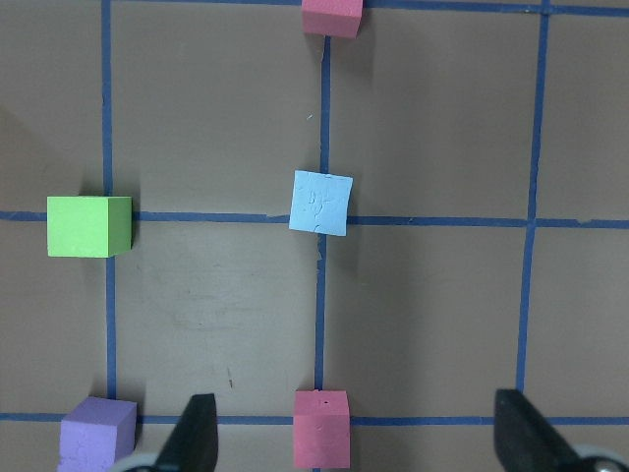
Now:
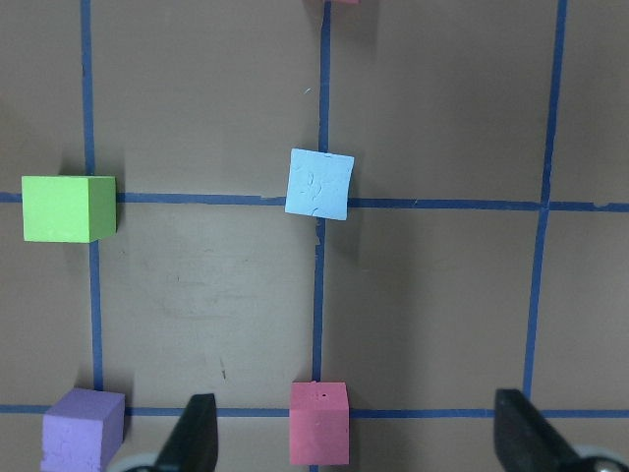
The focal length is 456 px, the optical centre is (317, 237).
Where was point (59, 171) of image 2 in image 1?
[79, 192]
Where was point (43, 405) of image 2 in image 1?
[59, 413]
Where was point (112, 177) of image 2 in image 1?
[129, 197]
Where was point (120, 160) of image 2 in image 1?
[136, 182]
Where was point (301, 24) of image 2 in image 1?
[303, 57]
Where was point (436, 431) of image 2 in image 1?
[434, 438]
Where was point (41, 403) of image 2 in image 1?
[58, 412]
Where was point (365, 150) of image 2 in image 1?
[363, 172]
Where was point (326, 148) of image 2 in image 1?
[327, 170]
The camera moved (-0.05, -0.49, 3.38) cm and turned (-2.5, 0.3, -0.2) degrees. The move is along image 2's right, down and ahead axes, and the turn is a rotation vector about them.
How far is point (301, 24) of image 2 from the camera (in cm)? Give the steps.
Match in image 1: (303, 57)
Lens distortion: small
Without the rotation = (303, 57) rotated by (2.5, -0.3, 0.2) degrees = (301, 33)
Shift in y = 33 - 24 = 9 px, too small to triangulate
Depth by eye ≈ 46.2 cm
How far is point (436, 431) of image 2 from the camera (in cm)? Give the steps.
Match in image 1: (434, 438)
Lens distortion: small
Without the rotation = (434, 438) rotated by (2.5, -0.3, 0.2) degrees = (429, 415)
Shift in y = 415 - 431 = -16 px
Pixels from centre = 415 - 237 = 178 px
Depth = (focal length · move down - pixels from centre · move ahead) / shift = (456 · (-0.49) - 178 · 3.38) / (-16) = (-223.44 - 601.64) / (-16) = -825.08 / (-16) = 51.6 cm
